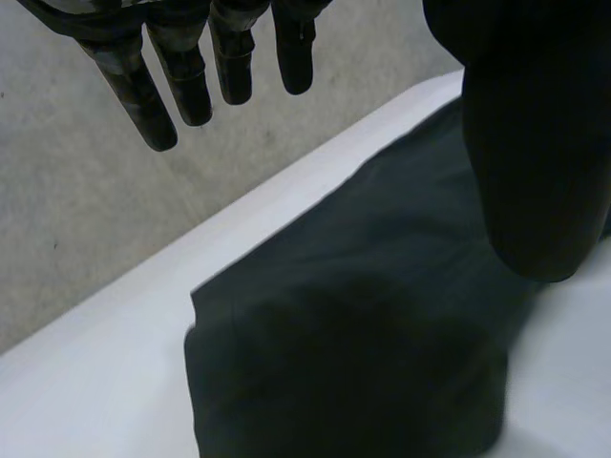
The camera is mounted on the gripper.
Need depth of the spot at [131, 164] from the camera.
635 mm.
How far from the camera would you say the spot at [118, 392] is?
345 mm.
Estimate the camera's range to the spot at [138, 294].
536 mm.
Give me the direct distance from the spot at [138, 294] to the spot at [118, 392].
211 mm.
Can you tell how far the spot at [396, 32] is from the camera?
897 mm.
